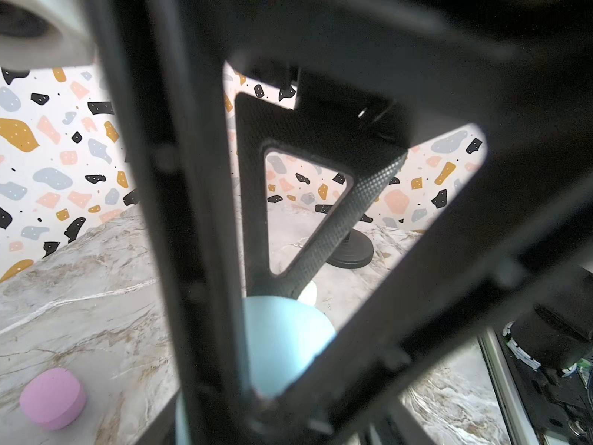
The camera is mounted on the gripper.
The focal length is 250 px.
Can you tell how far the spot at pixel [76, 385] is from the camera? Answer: About 9.2 inches
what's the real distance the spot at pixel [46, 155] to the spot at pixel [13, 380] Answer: About 13.8 inches
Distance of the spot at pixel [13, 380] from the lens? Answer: About 10.0 inches
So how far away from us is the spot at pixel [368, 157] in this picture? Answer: About 3.7 inches
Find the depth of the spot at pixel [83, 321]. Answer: About 12.6 inches
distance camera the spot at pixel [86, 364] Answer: About 10.8 inches
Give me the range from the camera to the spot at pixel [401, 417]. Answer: About 2.6 inches
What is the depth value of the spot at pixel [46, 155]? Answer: About 16.6 inches
